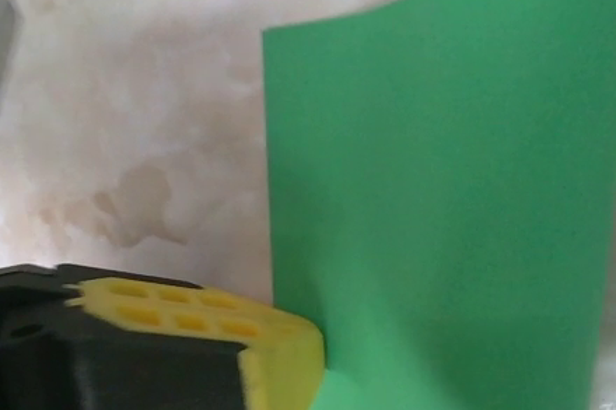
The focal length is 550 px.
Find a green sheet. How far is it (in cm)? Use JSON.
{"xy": [445, 122], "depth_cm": 11.4}
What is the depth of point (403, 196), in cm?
12.5
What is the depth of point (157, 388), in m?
0.106
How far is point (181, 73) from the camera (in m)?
0.158
